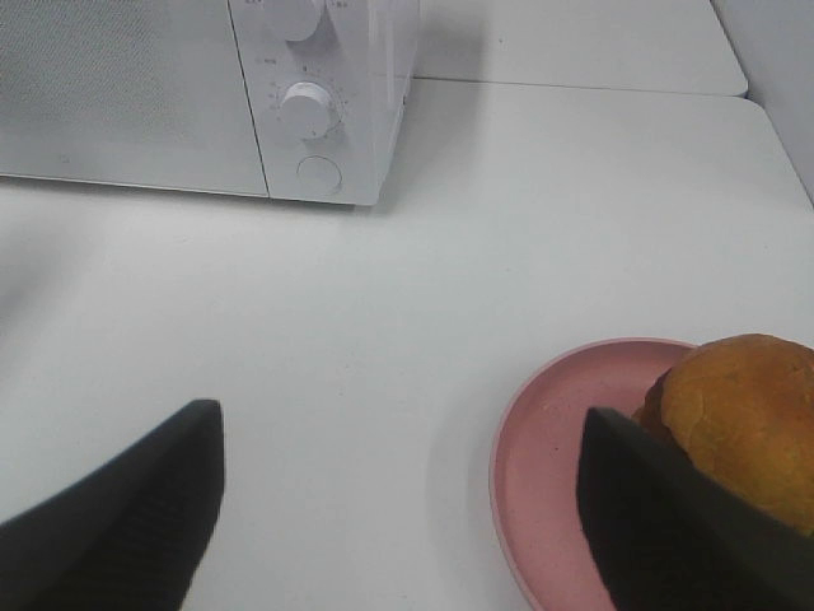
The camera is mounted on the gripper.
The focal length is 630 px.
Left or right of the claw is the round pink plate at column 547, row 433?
To line up with the round pink plate at column 547, row 433, the gripper must shift right.

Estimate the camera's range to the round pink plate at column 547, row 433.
The range from the camera to the round pink plate at column 547, row 433 is 376 millimetres.

